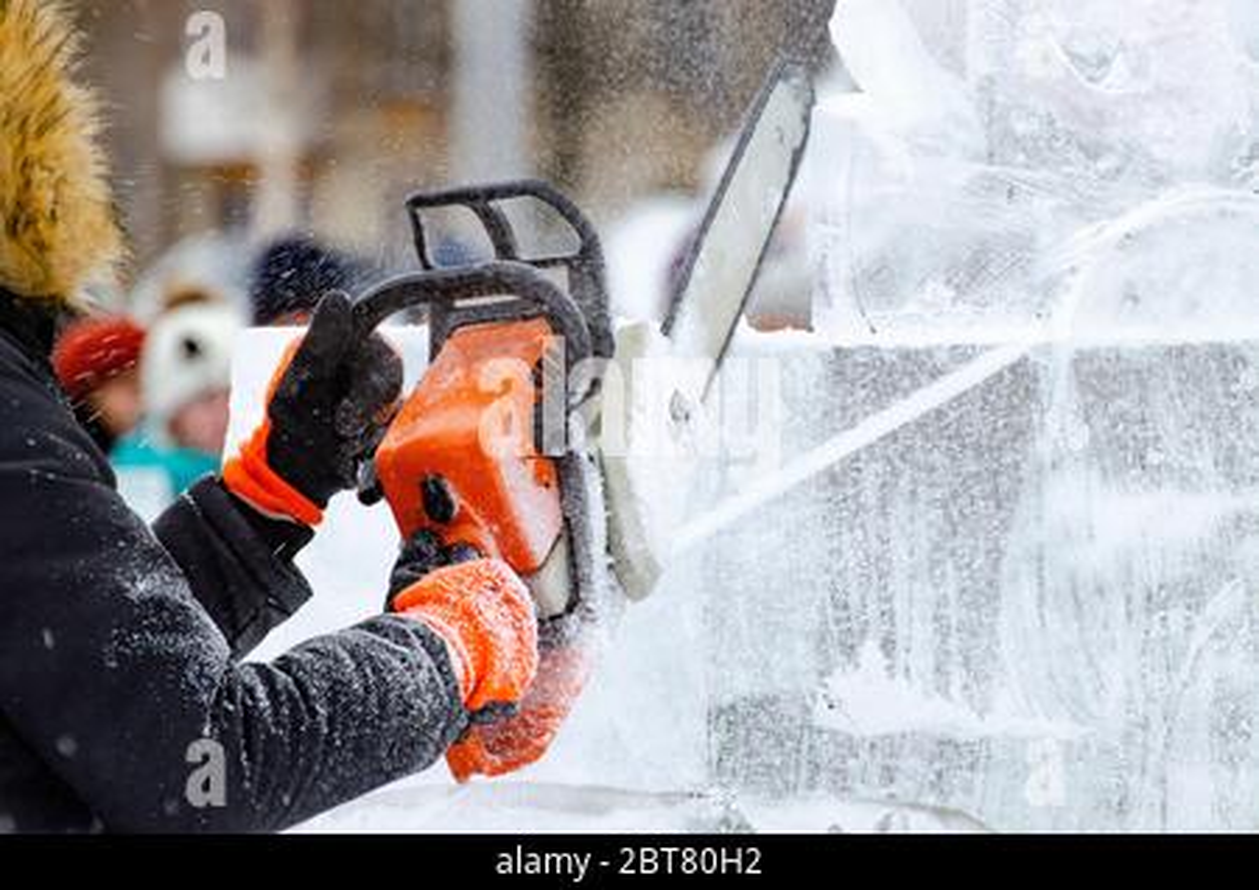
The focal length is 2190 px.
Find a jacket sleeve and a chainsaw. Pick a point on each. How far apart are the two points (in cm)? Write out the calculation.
Jacket sleeve: at (236, 563), depth: about 203.4 cm
Chainsaw: at (552, 376), depth: about 195.0 cm
Offset in the image plane: about 34.3 cm
Depth offset = 203.4 - 195.0 = 8.4 cm
Total distance = sqrt(offset in the image plane^2 + depth offset^2) = sqrt(34.3^2 + 8.4^2) = 35.3 cm
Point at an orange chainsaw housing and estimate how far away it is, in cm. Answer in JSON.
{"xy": [479, 449], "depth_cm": 191.5}
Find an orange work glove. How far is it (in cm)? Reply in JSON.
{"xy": [317, 418], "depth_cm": 203.3}
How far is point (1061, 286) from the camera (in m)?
2.526
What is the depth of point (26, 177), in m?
1.648
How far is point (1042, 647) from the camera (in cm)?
238.3
